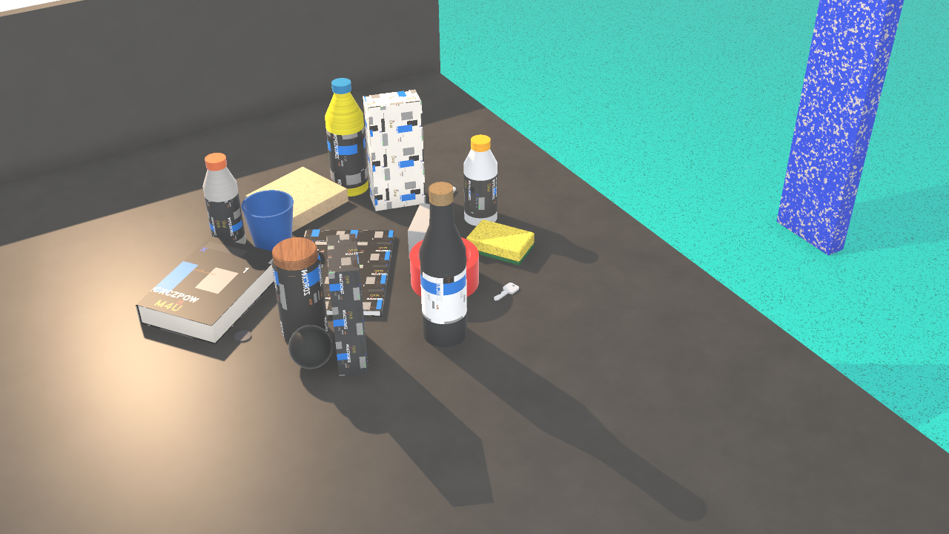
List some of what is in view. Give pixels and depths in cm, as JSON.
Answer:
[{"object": "key", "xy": [507, 290], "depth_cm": 150.0}, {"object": "coin", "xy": [242, 336], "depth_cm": 142.1}]

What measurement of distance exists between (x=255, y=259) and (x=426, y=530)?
54.0cm

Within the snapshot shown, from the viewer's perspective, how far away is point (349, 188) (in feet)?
5.59

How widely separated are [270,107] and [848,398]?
1156 millimetres

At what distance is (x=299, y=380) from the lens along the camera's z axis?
1.35m

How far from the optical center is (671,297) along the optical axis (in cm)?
148.9

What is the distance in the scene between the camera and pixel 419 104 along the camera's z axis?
5.215 ft

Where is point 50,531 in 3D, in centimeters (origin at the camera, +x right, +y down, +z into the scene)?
(-46.7, 29.1, 115.4)

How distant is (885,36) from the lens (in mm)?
2550

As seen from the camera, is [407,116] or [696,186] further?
[696,186]

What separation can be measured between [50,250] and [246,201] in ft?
1.03

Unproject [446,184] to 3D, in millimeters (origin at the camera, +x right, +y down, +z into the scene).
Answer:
(-34, -103, 1300)

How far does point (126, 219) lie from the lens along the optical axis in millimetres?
1661

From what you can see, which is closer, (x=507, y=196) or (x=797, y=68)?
(x=507, y=196)

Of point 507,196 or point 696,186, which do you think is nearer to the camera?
point 507,196

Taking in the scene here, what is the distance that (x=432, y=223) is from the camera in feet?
4.30

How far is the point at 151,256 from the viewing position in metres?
1.58

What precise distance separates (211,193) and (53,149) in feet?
1.38
